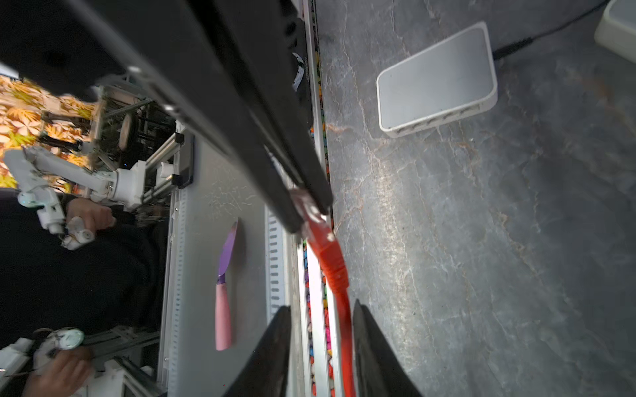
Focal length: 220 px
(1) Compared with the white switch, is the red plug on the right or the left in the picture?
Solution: left
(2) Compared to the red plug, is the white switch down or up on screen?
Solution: up
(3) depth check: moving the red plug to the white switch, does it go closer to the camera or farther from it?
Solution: farther
